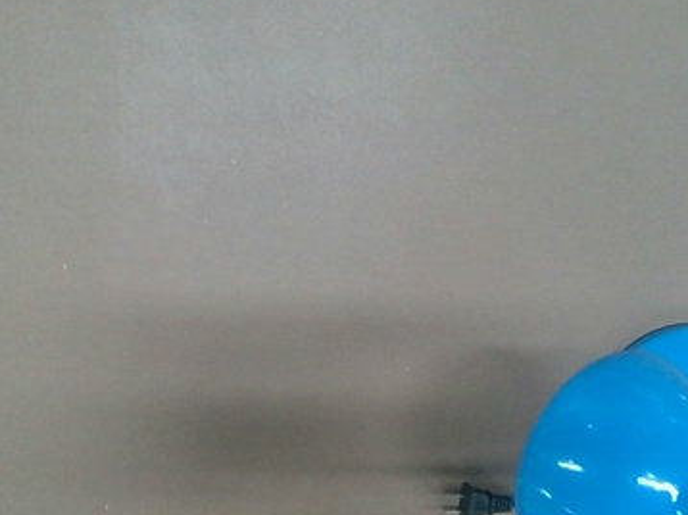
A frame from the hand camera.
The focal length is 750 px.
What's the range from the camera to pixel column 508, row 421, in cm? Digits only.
57.8

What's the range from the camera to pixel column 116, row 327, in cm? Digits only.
54.4

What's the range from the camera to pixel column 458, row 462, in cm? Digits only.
57.8

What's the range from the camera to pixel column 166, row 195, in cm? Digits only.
53.6

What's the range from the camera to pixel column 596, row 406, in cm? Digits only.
35.3

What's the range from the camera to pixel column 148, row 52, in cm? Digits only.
52.4

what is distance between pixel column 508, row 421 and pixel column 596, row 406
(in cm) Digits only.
23.2

